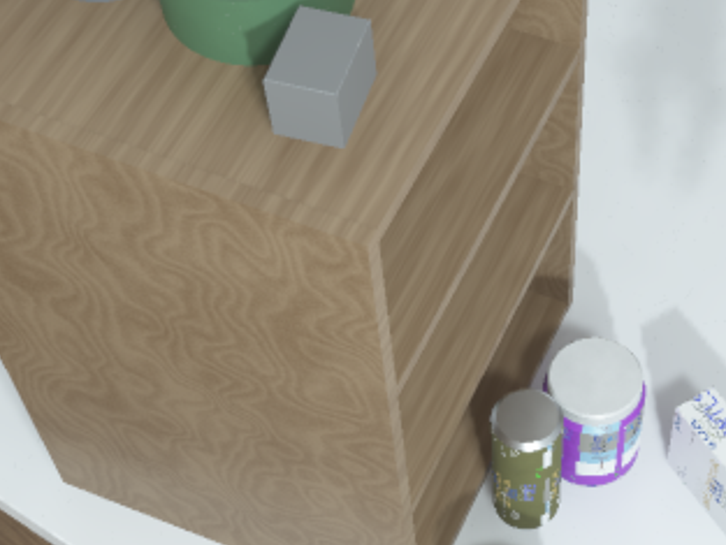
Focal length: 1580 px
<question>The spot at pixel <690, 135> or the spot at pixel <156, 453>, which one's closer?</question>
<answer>the spot at pixel <156, 453></answer>
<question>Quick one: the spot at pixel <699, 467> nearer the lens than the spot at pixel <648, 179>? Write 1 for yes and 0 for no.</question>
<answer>1</answer>
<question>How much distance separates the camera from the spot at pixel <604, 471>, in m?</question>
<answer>approx. 1.22 m</answer>
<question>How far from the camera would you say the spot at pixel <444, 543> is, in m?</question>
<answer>approx. 1.22 m</answer>
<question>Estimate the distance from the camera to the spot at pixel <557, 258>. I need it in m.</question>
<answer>approx. 1.30 m</answer>
